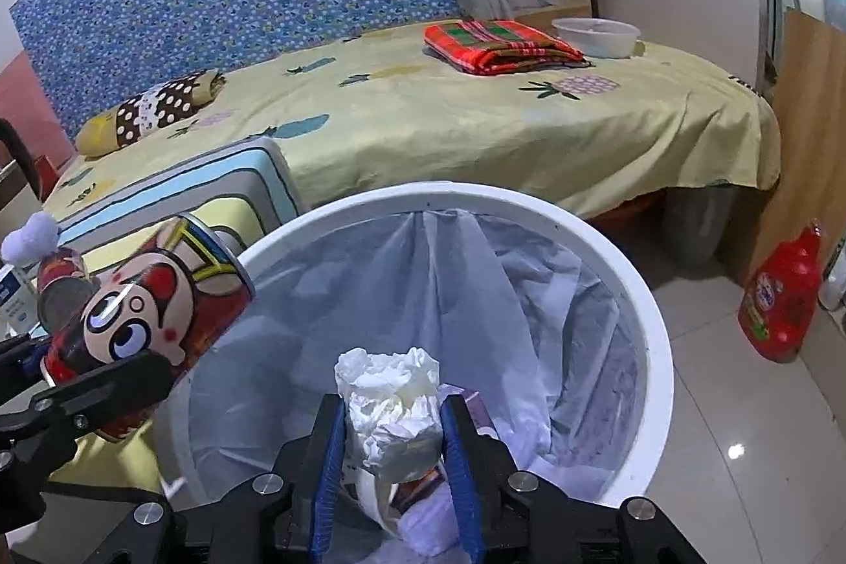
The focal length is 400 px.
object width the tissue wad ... 2.6 cm
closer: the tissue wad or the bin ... The tissue wad
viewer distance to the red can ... 12.4 cm
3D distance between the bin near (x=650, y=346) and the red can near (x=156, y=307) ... 19.0 cm
